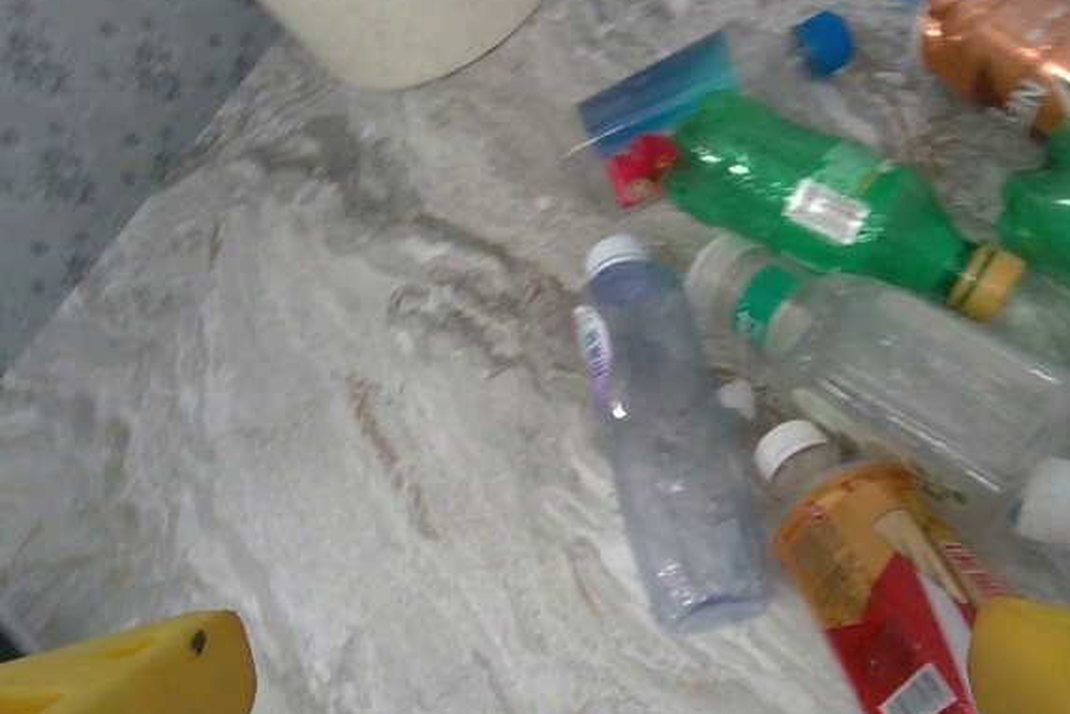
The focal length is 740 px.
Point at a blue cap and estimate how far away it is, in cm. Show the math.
Position in the image: (823, 42)
Edges: (809, 17), (840, 69)
Size in pixels = sqrt((840 - 809)^2 + (69 - 17)^2) = 61 px
Actual size: about 3.2 cm
Distance from the camera = focal length * actual size / size in pixels = 740 * 3.2 / 61 = 38.8 cm
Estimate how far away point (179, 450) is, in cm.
45.2
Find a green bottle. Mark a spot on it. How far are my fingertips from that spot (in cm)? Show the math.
Where the fingertips would meet: at (611, 641), depth: about 9.3 cm
Green bottle: at (808, 192), depth: about 31.1 cm
Ahead = object depth - fingertip depth = 31.1 - 9.3 = 21.8 cm
Right of the fingertips: about 8.6 cm
Down from the fingertips: about -10.8 cm
Distance = sqrt(ahead^2 + right^2 + down^2) = sqrt(21.8^2 + 8.6^2 + (-10.8)^2) = 25.8 cm
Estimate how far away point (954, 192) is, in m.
0.356
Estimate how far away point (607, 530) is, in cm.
33.8
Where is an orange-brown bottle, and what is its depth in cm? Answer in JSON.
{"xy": [1007, 34], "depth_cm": 31.8}
